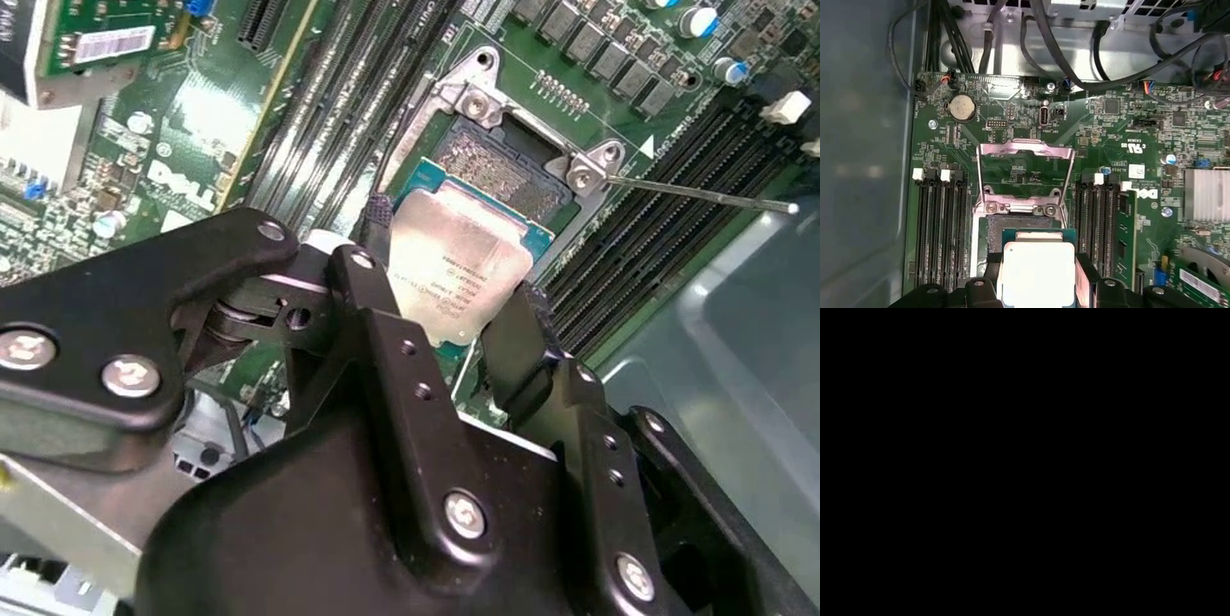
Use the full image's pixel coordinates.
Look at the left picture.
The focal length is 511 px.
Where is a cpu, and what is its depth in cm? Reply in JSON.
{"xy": [455, 264], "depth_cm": 14.5}
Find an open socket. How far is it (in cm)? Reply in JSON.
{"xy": [494, 160], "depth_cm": 17.9}
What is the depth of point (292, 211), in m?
0.20
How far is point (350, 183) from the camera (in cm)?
18.9
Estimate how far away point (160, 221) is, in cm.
20.3
